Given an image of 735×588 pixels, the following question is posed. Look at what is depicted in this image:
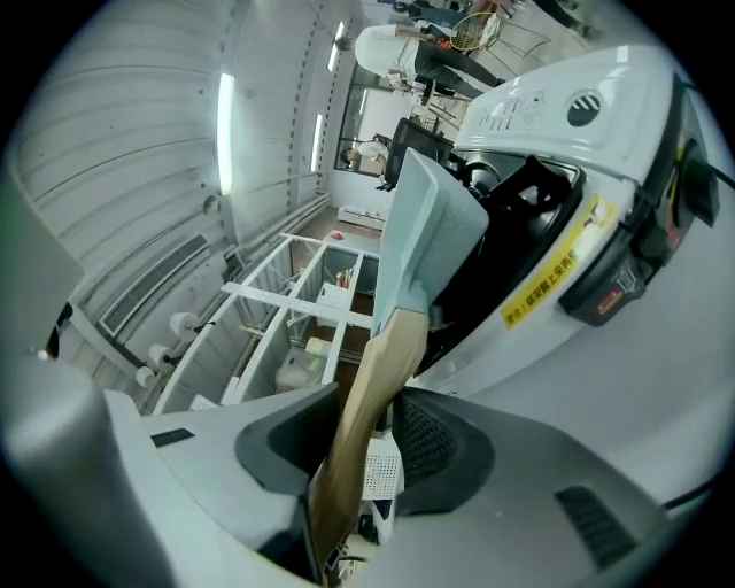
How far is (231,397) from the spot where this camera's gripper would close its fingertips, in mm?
990

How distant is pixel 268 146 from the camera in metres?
1.981

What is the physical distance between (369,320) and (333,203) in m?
4.472

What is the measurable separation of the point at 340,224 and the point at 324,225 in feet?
1.252

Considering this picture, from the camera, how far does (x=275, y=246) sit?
2.546 meters

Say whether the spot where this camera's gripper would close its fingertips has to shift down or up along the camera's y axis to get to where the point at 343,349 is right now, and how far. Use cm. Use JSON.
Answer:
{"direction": "down", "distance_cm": 46.1}

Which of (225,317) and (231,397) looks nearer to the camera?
(231,397)

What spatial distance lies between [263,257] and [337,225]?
1.886 meters

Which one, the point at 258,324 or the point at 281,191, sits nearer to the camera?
the point at 258,324

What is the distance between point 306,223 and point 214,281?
231.1 centimetres

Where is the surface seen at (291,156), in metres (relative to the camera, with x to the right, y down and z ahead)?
(-1.506, -2.732, 2.688)

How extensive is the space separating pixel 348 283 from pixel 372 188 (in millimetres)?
3876

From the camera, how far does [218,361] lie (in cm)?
100.6

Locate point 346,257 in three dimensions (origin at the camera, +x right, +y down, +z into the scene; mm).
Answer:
(-263, -461, 2014)

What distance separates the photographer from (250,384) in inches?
30.30

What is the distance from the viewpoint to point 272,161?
2250mm

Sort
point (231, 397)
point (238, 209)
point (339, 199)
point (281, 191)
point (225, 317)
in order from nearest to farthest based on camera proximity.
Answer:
point (231, 397)
point (225, 317)
point (238, 209)
point (281, 191)
point (339, 199)

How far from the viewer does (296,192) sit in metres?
3.145

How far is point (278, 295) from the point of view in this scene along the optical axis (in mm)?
1207

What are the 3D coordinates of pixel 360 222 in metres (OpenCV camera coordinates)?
(-0.195, -1.718, 3.818)

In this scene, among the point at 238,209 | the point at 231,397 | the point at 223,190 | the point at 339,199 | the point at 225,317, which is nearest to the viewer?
the point at 231,397

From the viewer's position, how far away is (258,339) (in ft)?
4.997

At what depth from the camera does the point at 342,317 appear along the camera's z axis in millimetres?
1172

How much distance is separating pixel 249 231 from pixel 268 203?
0.643 m

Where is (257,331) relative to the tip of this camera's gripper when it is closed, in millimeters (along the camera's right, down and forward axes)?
(-775, 191, 993)

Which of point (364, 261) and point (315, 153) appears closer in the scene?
point (364, 261)
